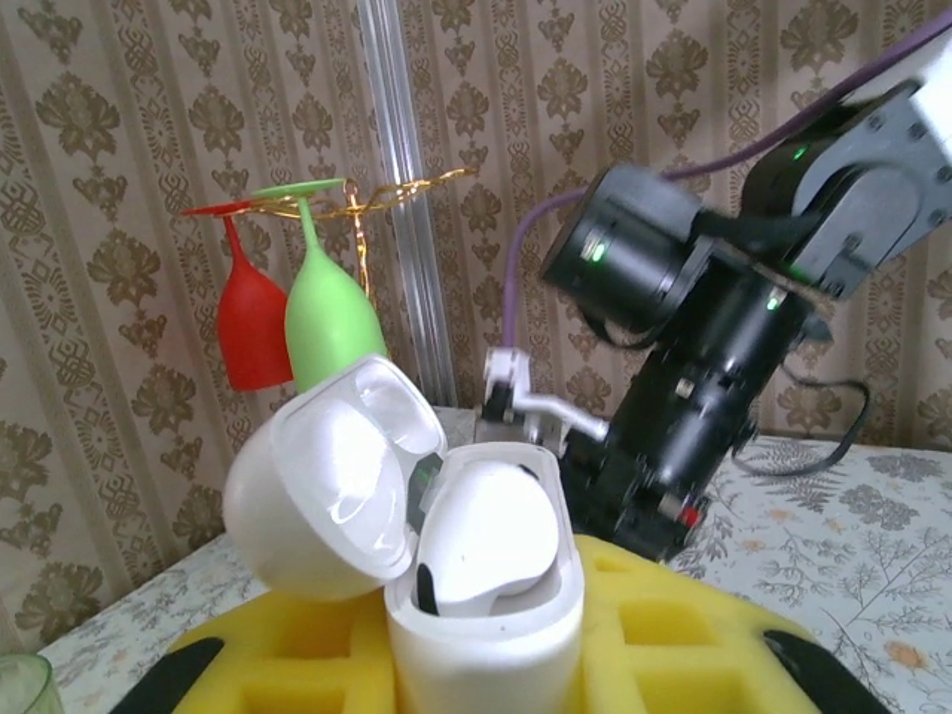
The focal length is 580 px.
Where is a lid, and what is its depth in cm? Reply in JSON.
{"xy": [351, 442], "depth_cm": 7.2}
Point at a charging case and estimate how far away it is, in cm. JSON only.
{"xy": [316, 506], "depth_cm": 5.3}
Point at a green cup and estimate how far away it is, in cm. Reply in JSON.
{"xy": [31, 668], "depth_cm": 33.4}
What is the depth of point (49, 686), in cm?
31.9
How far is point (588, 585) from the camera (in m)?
0.072
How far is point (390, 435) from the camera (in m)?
0.086
